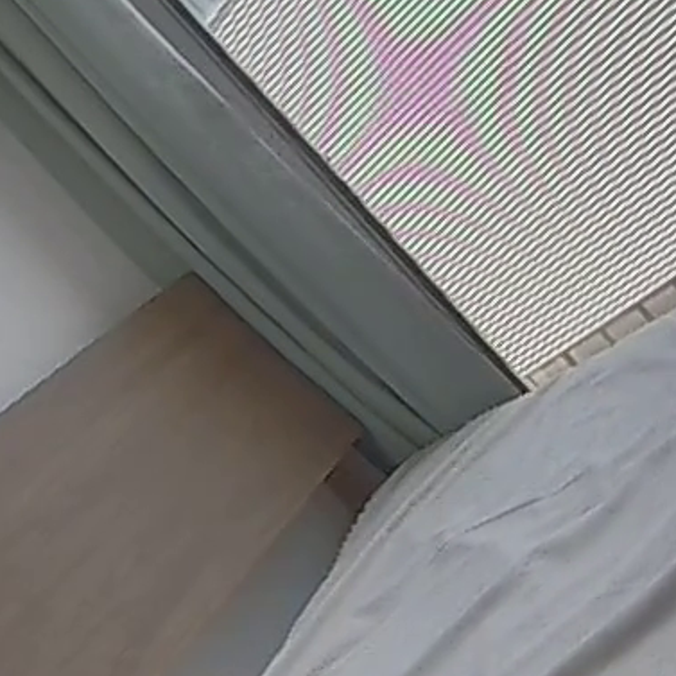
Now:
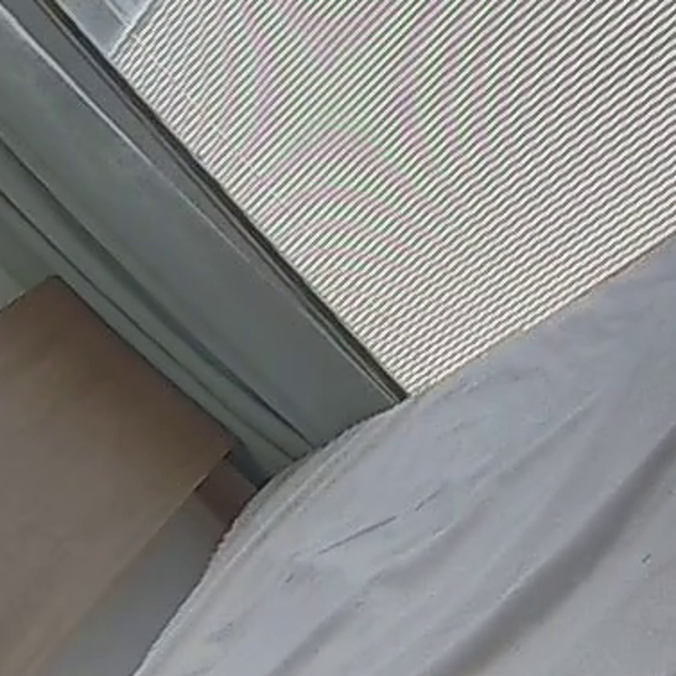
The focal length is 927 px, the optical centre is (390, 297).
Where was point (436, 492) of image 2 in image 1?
[582, 474]
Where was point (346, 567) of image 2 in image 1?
[498, 543]
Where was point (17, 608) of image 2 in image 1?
[168, 586]
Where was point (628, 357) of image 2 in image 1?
out of view
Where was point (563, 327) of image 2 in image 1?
out of view
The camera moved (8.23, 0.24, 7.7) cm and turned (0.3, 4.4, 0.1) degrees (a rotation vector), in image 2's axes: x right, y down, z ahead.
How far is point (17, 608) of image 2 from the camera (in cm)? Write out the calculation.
Same point in image 1: (168, 586)
Lens distortion: too large to triangulate
Estimated depth ≈ 107.7 cm
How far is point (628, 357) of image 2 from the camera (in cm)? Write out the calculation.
Same point in image 1: out of view, so can't triangulate
Estimated depth ≈ 79.7 cm
